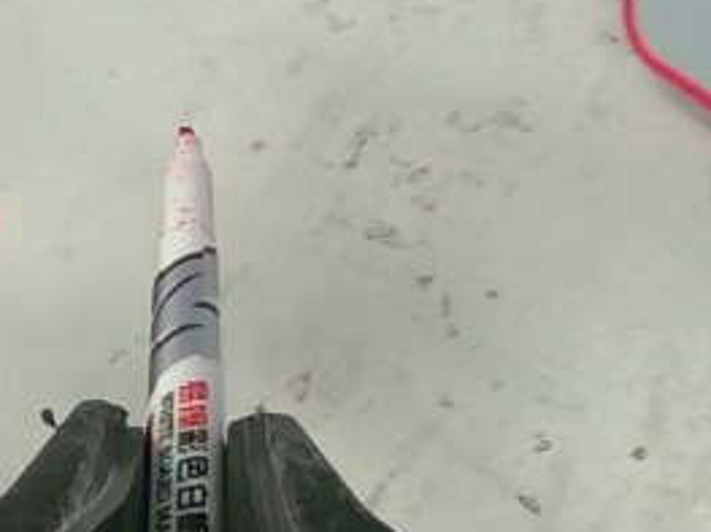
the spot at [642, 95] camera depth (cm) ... 51.2
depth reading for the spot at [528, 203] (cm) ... 51.6
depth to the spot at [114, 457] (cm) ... 11.5
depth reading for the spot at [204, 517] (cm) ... 12.2
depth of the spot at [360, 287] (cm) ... 53.8
